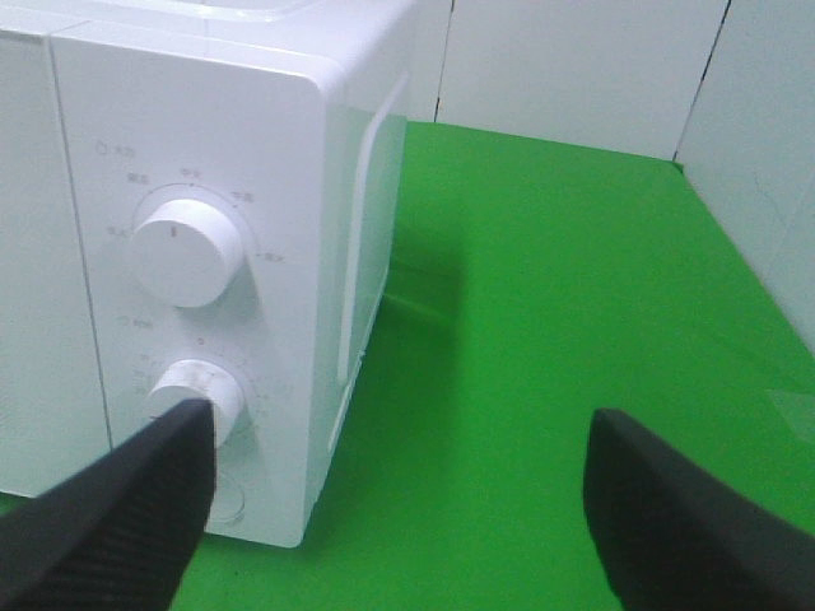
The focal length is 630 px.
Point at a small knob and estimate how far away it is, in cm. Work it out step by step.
Position in the image: (191, 378)
Edges: (160, 380), (238, 415)
Span in the image = √((238 − 160)² + (415 − 380)²) = 85 px
Real span ≈ 3.4 cm
Depth = focal length × real span ÷ span in the image = 630 × 3.4 ÷ 85 = 25.2 cm
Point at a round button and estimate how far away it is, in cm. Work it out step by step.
Position in the image: (185, 248)
Edges: (148, 291), (224, 215)
Span in the image = √((224 − 148)² + (291 − 215)²) = 107 px
Real span ≈ 3.9 cm
Depth = focal length × real span ÷ span in the image = 630 × 3.9 ÷ 107 = 23.0 cm
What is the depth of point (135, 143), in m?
0.23
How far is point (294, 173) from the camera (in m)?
0.22
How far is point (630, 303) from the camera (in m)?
0.60
